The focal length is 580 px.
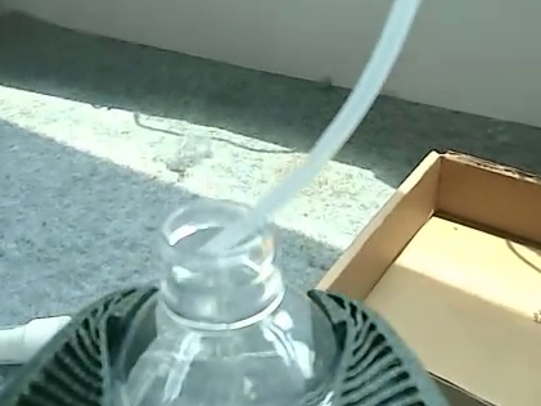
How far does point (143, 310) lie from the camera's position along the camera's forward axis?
11.5cm

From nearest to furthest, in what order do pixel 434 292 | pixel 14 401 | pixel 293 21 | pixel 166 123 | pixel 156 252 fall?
pixel 14 401 → pixel 434 292 → pixel 156 252 → pixel 166 123 → pixel 293 21

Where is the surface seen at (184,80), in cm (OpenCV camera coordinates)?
(-7.9, -11.3, 52.9)

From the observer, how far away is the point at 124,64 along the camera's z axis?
56.2 cm

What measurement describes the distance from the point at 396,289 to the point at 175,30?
1.260 ft

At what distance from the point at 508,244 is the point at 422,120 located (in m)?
0.154

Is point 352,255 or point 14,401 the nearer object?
point 14,401

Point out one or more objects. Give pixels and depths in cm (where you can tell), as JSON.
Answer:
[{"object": "clear bottle", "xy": [220, 366]}, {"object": "box", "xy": [470, 289], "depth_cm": 30.5}, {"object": "grey carpet", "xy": [22, 174], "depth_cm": 40.8}]

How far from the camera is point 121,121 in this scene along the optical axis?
18.45 inches

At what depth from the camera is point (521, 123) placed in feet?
1.461

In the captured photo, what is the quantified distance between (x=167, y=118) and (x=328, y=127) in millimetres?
131

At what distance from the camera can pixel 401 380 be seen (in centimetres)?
9.3

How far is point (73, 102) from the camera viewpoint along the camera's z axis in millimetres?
501

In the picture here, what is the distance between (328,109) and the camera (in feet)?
1.560

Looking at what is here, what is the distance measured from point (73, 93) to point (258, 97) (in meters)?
0.169

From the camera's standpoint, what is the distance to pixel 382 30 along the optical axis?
465 millimetres

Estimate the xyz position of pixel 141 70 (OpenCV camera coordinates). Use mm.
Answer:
(-124, -128, 552)

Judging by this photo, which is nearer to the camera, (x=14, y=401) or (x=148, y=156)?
(x=14, y=401)
